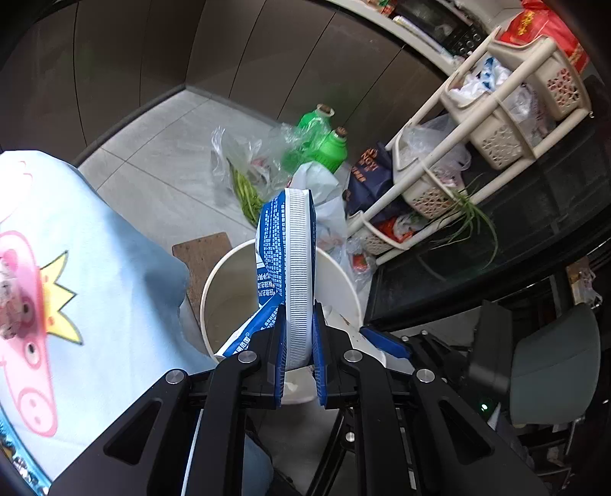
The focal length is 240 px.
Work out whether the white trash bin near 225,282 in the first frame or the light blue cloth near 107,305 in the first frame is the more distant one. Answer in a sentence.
The white trash bin is further away.
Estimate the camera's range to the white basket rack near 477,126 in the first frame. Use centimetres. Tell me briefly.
Approximately 37.0 cm.
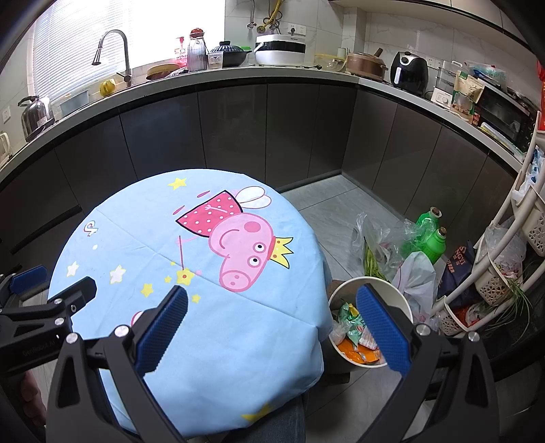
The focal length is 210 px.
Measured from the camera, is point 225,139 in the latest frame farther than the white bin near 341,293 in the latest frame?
Yes
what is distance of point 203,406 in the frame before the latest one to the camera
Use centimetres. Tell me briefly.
Close to 6.2 cm.
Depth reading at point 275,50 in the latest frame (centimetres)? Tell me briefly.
Around 87.1 cm.
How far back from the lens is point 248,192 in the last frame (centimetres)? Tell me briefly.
Maybe 43.7 cm.
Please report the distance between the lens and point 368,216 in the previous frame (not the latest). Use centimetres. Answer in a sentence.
Its depth is about 73.2 cm.
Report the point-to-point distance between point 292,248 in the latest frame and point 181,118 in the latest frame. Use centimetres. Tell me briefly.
approx 75.9 cm
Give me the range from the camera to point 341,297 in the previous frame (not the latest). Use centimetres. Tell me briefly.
Depth: 31.5 cm.
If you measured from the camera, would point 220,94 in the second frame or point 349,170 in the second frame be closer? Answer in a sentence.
Point 220,94 in the second frame is closest.
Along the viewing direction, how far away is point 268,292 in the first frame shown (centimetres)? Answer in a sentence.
I'd estimate 13.1 cm.
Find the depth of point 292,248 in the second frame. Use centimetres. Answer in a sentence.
The camera is 33.6 cm from point 292,248 in the second frame.
